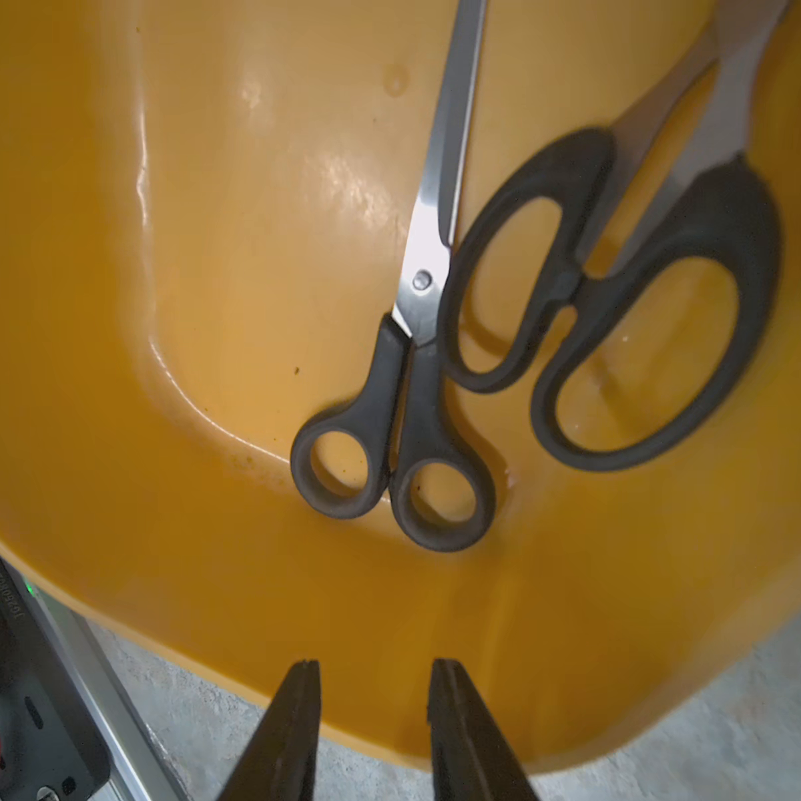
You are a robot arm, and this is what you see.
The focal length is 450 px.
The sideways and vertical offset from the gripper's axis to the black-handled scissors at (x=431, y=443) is 1.3 cm to the right and 2.6 cm up.
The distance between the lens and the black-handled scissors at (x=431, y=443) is 12.3 cm.
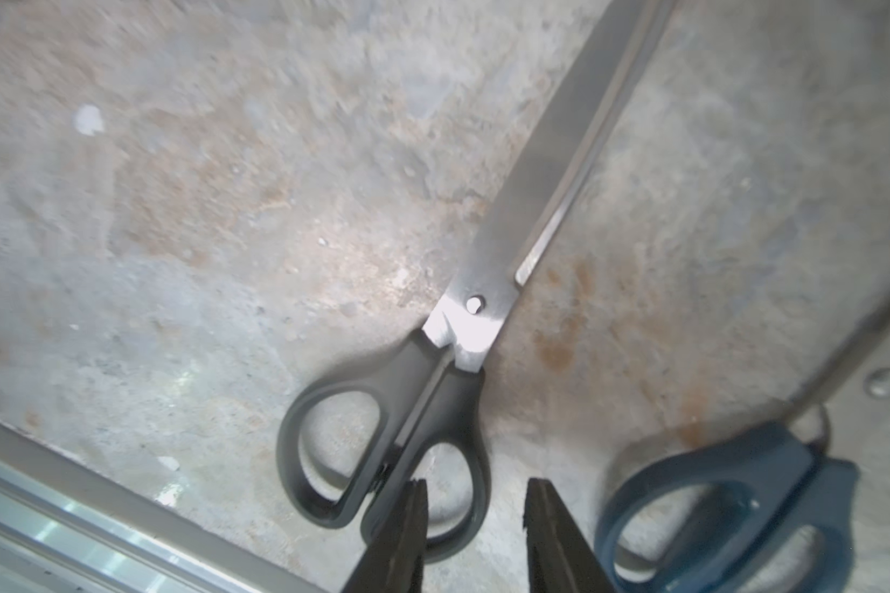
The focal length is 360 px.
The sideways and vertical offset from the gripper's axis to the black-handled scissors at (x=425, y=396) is 1.7 cm to the left and 1.3 cm up.
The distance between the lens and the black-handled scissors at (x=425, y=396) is 10.5 cm.
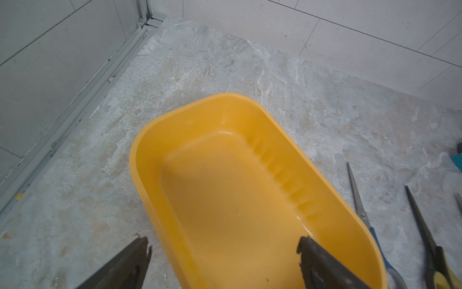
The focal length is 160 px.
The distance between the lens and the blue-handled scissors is 22.6 cm.
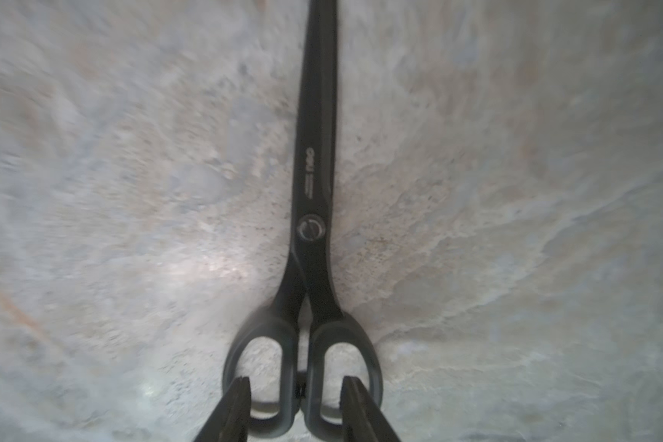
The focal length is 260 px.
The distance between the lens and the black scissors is 9.8 cm.
